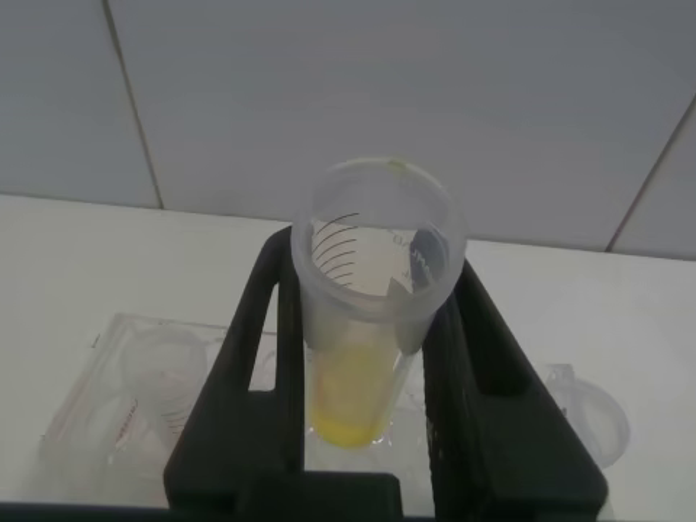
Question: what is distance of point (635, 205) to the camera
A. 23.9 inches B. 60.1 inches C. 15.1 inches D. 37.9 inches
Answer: C. 15.1 inches

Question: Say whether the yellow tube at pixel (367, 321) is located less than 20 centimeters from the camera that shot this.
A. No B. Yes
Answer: B. Yes

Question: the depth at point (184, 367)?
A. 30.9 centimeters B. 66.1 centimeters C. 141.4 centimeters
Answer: A. 30.9 centimeters

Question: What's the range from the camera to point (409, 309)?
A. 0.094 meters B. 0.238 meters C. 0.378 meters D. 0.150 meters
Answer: A. 0.094 meters

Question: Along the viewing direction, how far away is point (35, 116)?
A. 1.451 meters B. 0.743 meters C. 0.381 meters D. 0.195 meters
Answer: C. 0.381 meters

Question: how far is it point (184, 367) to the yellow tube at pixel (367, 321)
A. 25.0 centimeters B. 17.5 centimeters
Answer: A. 25.0 centimeters

